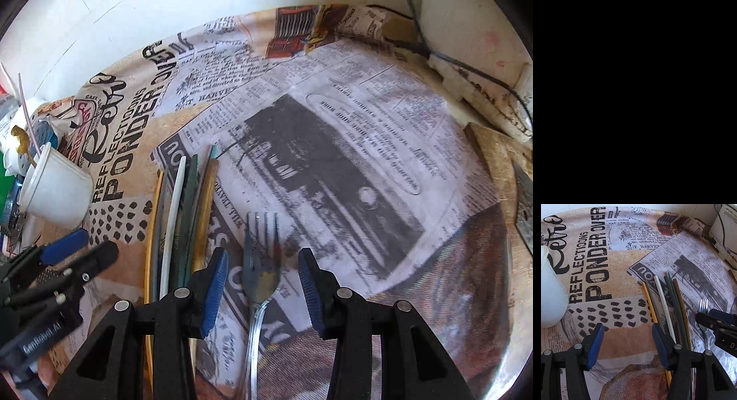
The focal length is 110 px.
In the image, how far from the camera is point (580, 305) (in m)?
0.147

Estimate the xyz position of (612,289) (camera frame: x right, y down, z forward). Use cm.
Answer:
(-4.1, -1.9, 16.7)

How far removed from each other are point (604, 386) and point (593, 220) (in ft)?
1.284

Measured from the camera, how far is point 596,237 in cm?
21.8

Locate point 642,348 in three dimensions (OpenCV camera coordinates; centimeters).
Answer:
(0.6, 6.4, 13.9)

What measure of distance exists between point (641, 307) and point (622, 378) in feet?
0.347

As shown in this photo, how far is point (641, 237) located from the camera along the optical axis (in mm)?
240

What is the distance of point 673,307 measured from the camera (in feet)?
0.571

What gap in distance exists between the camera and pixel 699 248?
0.277 m

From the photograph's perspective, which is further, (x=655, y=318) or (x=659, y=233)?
(x=659, y=233)

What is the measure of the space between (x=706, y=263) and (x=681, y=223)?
0.192 metres

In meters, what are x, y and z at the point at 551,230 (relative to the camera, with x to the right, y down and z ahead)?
(-0.266, -0.221, 0.198)

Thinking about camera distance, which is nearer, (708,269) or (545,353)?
(545,353)

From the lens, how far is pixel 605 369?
0.119 meters

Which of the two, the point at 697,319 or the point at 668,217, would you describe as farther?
the point at 668,217

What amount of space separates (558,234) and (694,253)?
1.320 feet

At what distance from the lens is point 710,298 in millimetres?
199

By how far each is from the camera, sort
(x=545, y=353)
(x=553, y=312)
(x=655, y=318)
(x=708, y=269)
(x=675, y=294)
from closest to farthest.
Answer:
(x=545, y=353)
(x=553, y=312)
(x=655, y=318)
(x=675, y=294)
(x=708, y=269)

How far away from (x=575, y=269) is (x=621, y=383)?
0.669 feet

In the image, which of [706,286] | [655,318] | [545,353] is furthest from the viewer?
[706,286]

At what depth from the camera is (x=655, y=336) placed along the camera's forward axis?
0.352ft

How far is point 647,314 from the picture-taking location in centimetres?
16.1

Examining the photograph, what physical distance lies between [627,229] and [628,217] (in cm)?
6.0
